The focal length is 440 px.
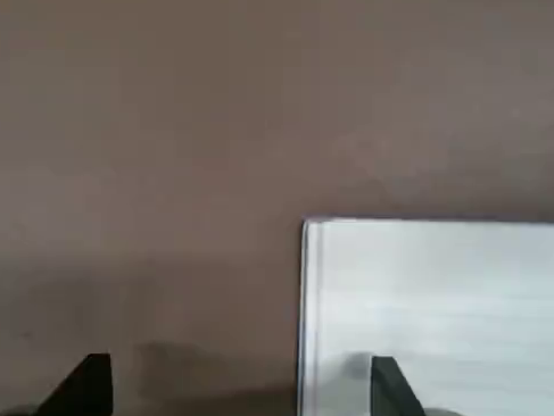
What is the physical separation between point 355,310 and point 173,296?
6.8cm

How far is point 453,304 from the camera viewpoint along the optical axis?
161mm

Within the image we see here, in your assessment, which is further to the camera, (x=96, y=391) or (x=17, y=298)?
(x=17, y=298)

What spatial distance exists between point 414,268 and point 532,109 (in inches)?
2.97

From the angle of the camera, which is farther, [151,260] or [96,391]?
[151,260]

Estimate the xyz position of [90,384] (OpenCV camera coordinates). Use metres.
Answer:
(-0.053, 0.050, 0.122)

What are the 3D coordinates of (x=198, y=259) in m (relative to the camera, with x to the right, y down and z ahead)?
(-0.030, 0.020, 0.166)

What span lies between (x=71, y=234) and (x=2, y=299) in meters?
0.04

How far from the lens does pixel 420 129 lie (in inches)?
6.60

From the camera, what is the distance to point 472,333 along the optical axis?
0.526 feet

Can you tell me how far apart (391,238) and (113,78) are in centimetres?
12.1

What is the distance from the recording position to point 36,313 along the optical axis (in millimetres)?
165

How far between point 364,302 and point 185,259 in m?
0.07

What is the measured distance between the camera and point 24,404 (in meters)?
0.16

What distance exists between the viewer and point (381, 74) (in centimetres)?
16.8

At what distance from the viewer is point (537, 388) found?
159mm

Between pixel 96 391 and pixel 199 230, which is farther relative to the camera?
pixel 199 230

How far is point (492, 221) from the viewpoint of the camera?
0.548ft

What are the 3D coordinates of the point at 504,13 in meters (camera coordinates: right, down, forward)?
(0.086, -0.074, 0.169)

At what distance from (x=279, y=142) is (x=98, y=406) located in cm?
10.7

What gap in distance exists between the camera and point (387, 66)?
16.8 cm
